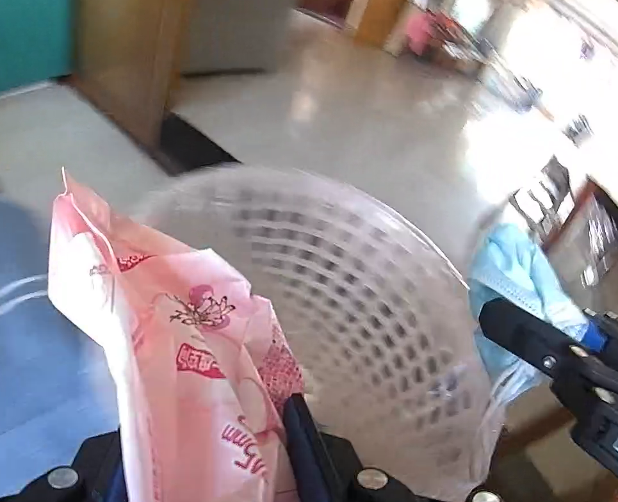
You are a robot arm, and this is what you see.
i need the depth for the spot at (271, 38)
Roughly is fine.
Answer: 6ft.
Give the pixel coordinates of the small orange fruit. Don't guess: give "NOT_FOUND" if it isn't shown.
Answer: NOT_FOUND
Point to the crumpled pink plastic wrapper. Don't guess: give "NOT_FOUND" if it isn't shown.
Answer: (193, 408)
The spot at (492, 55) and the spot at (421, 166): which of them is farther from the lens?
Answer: It's the spot at (492, 55).
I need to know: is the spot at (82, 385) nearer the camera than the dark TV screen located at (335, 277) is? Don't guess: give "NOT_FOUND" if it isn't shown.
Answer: NOT_FOUND
